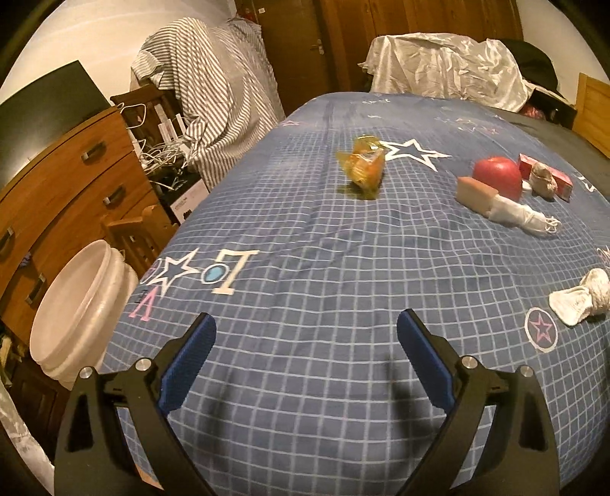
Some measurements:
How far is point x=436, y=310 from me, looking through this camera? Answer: I'd estimate 15.3 centimeters.
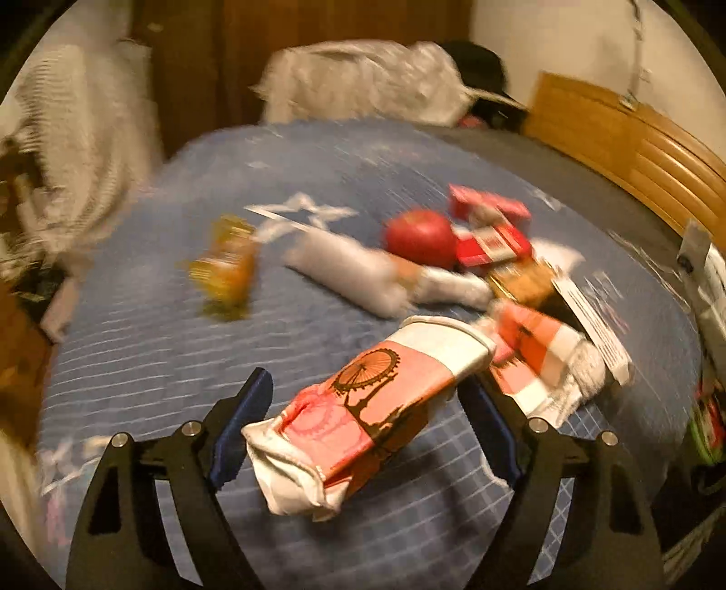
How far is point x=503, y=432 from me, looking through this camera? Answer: I'd estimate 7.0 centimeters.
